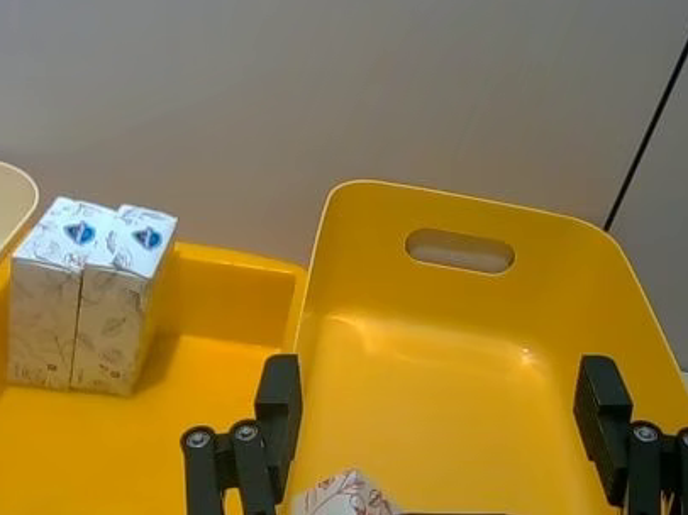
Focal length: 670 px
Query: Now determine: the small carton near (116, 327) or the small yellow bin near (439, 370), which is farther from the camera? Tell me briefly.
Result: Probably the small yellow bin.
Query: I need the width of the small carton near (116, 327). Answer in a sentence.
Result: My estimate is 37 mm.
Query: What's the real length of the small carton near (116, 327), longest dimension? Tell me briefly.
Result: About 112 mm.
